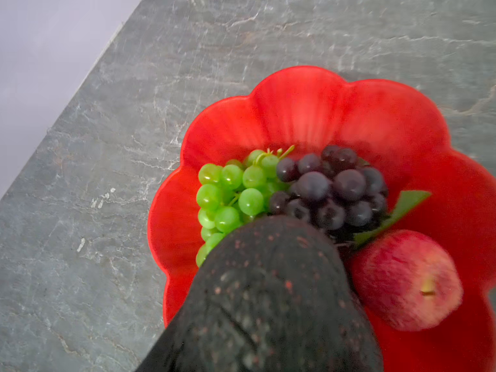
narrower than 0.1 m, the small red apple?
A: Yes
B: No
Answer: A
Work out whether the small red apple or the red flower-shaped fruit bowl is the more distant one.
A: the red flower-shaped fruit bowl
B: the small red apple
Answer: A
